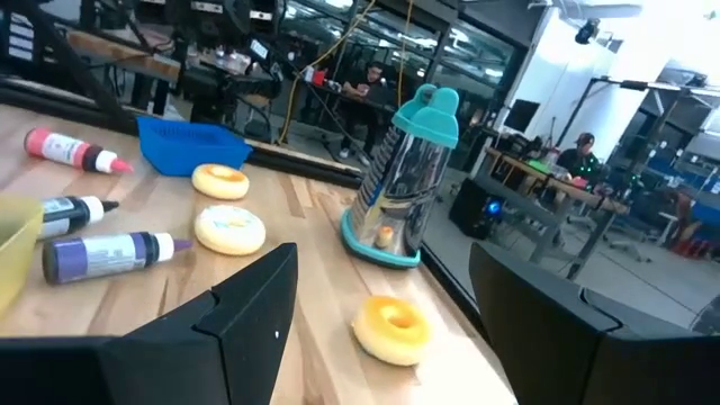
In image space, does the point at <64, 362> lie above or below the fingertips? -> Below
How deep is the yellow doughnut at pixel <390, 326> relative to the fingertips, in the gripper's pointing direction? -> Approximately 19 centimetres
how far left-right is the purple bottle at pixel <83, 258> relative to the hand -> Left: 23 centimetres
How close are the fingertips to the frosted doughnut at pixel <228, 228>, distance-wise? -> Approximately 34 centimetres
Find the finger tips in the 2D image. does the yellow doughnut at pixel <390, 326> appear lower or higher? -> Lower
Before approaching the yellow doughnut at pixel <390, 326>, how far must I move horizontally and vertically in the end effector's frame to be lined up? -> Right: 2 centimetres, down: 18 centimetres
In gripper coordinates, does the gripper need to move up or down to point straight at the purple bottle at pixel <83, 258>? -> Down
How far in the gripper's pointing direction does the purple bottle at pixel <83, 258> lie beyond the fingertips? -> Approximately 16 centimetres
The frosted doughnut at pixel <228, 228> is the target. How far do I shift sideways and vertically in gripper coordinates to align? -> Left: 16 centimetres, down: 12 centimetres
